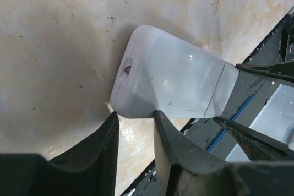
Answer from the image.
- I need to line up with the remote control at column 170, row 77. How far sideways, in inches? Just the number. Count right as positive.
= +0.8
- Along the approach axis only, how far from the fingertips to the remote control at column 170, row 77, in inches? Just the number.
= 0.8
